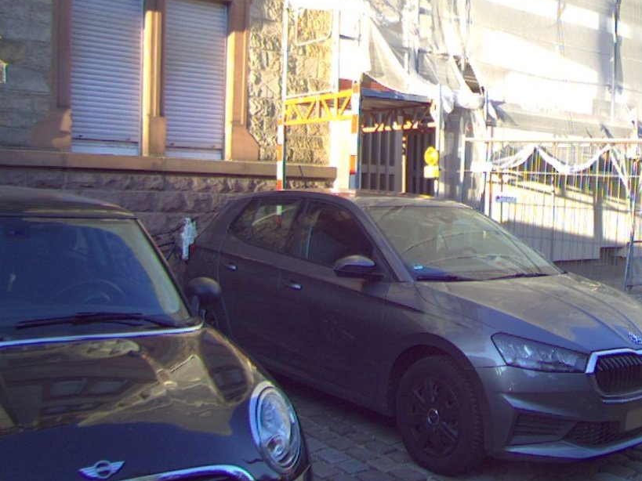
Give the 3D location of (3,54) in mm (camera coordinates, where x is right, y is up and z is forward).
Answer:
(-3048, 1750, 7936)

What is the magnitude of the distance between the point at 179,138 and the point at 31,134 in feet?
5.36

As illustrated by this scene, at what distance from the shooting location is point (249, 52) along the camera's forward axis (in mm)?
9370

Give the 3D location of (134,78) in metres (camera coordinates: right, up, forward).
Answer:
(-2.03, 1.73, 8.87)

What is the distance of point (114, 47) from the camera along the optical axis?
873cm

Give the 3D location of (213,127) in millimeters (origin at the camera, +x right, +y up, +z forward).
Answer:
(-1246, 1299, 9438)

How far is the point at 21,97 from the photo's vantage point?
806 centimetres

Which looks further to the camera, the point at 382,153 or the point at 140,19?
the point at 382,153

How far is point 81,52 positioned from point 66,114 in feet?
2.39

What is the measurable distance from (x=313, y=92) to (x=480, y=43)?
3.71m

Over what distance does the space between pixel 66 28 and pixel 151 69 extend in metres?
0.93

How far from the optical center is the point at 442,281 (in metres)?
4.32

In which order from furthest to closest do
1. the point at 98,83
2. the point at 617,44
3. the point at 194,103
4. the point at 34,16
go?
1. the point at 617,44
2. the point at 194,103
3. the point at 98,83
4. the point at 34,16

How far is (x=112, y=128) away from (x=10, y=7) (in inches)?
60.1

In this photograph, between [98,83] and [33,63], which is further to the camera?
[98,83]

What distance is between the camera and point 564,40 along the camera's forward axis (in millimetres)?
10033

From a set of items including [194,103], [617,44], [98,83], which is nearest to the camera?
[98,83]

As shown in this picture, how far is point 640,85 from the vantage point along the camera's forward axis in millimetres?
13450

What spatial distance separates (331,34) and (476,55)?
245cm

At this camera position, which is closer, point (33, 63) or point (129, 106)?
point (33, 63)

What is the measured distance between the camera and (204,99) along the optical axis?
9.34m

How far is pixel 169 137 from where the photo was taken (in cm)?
913

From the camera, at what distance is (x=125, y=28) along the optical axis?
8792 mm
